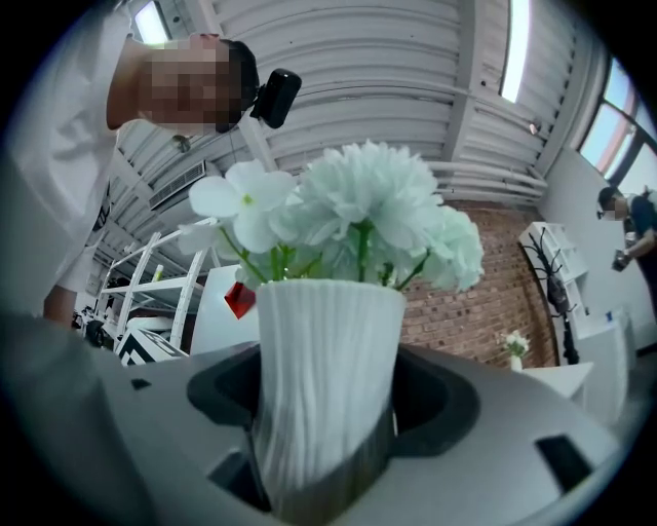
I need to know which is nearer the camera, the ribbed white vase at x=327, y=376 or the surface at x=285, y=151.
Going with the ribbed white vase at x=327, y=376.
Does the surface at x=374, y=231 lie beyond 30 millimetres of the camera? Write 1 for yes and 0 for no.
1
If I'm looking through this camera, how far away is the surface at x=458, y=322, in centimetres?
About 88.7 centimetres.
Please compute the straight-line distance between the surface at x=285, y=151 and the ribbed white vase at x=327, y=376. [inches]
My estimate is 70.4 inches.
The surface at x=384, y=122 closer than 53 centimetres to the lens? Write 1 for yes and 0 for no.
0
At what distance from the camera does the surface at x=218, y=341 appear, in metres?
Depth: 0.466 metres.
